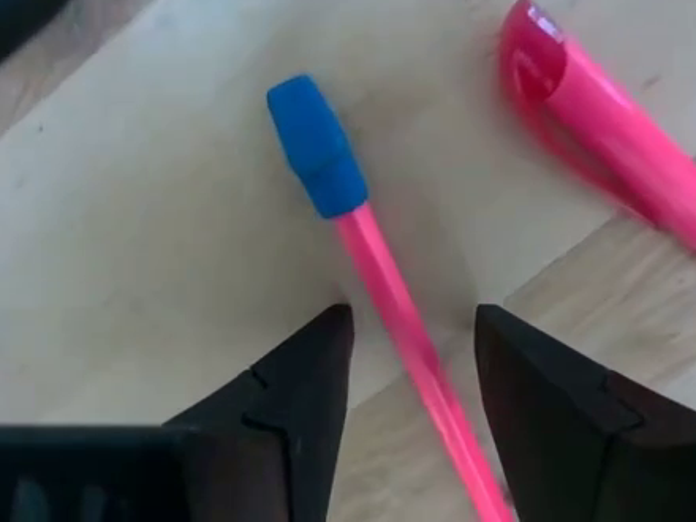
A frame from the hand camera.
the blue-capped pink pen near x=380, y=276 separation from fingertips = 2.3 centimetres
